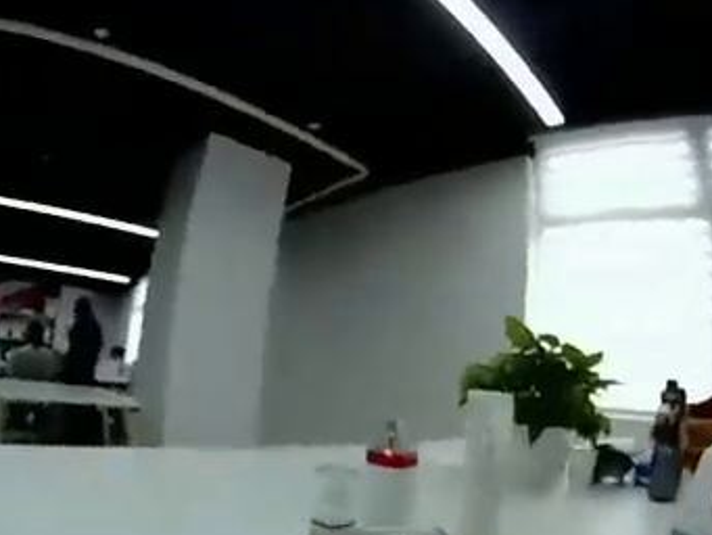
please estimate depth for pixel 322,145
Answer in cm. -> 316 cm
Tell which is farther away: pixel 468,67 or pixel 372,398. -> Pixel 372,398
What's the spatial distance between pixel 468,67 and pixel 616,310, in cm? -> 169 cm
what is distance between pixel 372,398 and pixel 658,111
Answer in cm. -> 286 cm
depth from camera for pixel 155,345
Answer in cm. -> 288 cm
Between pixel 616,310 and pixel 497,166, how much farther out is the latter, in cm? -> 79 cm
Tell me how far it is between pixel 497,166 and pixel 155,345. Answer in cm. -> 270 cm
